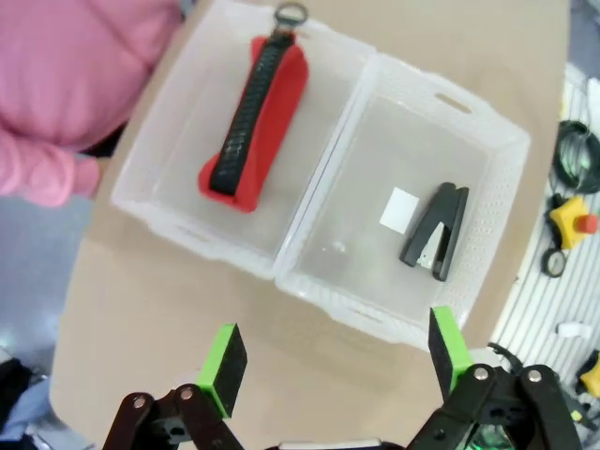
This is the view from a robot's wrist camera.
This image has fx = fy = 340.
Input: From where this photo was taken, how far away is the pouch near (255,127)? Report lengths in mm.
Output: 322
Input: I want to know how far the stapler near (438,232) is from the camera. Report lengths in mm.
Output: 418
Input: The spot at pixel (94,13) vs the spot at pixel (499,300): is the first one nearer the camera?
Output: yes
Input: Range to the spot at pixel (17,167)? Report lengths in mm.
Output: 333
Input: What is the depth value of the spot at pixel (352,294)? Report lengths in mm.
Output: 417
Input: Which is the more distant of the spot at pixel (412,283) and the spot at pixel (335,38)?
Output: spot at pixel (412,283)
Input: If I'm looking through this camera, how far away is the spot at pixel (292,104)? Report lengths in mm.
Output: 397
